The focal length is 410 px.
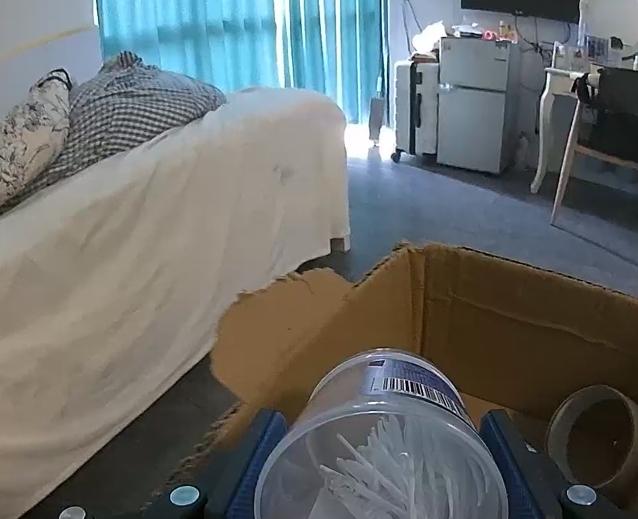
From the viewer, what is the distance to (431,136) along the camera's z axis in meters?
2.321

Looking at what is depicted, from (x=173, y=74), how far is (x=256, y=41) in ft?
6.069

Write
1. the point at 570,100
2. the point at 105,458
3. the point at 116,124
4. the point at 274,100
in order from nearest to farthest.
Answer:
the point at 105,458 < the point at 116,124 < the point at 274,100 < the point at 570,100

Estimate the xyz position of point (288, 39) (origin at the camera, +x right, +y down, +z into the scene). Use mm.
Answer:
(-312, -1829, 3030)

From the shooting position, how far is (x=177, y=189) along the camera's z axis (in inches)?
34.66

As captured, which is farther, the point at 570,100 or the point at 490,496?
the point at 570,100

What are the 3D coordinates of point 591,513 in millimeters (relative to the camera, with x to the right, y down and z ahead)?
(50, 46, 52)

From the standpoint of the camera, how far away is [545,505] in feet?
0.189

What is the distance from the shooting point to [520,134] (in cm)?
224.0

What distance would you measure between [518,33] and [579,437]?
2513 millimetres

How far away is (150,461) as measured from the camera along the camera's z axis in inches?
30.77

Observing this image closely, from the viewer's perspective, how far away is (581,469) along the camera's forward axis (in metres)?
0.241

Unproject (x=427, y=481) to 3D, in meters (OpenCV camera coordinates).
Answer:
(0.022, 0.046, 0.074)

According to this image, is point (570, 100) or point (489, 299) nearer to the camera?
point (489, 299)

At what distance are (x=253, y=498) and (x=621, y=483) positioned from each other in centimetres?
26.8

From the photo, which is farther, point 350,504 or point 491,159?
point 491,159

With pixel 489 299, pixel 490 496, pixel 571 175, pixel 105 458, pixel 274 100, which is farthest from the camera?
pixel 571 175

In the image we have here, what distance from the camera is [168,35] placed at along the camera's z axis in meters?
2.261

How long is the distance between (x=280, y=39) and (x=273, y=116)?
2.406 metres

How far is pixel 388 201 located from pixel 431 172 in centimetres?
50.0

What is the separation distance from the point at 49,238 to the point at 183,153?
1.223 feet

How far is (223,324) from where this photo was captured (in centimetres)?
20.5

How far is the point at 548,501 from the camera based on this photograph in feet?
0.192
